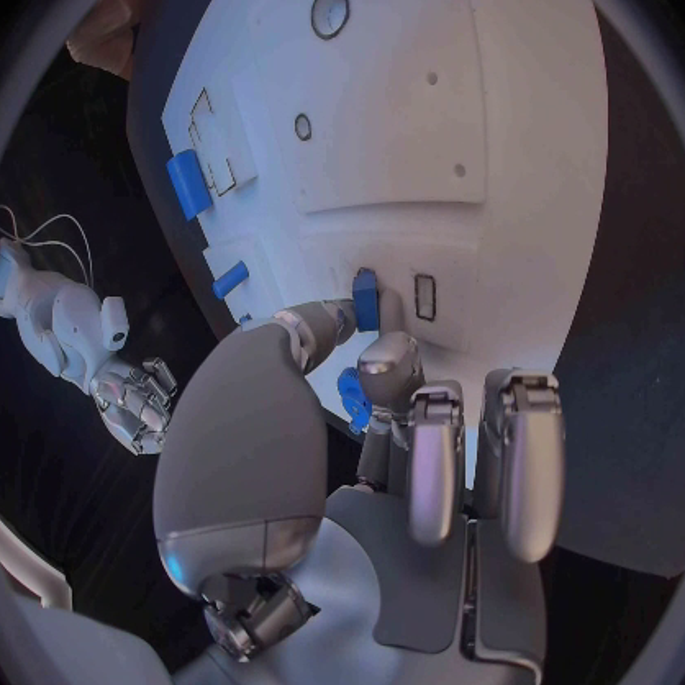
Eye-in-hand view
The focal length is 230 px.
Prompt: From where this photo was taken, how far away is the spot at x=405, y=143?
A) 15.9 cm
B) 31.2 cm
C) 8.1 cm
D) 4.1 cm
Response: C

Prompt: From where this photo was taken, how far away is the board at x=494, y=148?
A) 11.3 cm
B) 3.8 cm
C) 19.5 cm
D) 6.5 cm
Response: D

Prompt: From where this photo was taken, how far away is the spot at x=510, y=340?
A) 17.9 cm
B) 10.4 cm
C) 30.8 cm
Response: B

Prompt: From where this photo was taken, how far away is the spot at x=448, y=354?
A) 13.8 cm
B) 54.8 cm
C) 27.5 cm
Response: A

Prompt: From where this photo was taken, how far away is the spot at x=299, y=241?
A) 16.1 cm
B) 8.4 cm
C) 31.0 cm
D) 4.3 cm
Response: A

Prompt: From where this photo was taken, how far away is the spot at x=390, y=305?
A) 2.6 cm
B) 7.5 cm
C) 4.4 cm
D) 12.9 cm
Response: D

